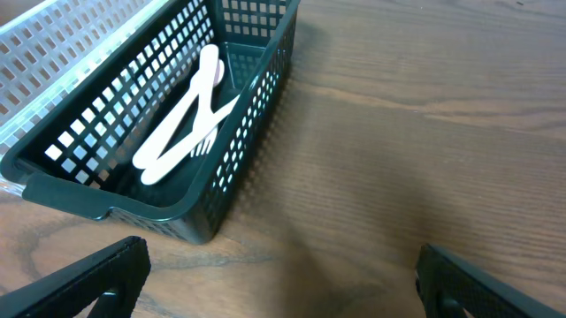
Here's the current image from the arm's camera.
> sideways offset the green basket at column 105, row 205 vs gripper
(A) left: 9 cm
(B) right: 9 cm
(A)
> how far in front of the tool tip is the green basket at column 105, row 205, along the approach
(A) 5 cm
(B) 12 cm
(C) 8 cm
(A)
